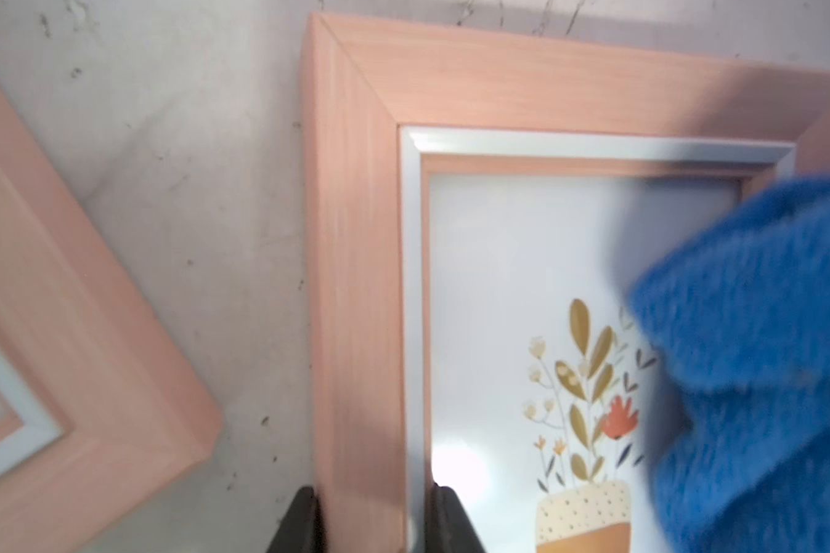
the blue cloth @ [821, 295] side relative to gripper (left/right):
right
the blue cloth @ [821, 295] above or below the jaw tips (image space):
above
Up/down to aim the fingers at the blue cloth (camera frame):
up
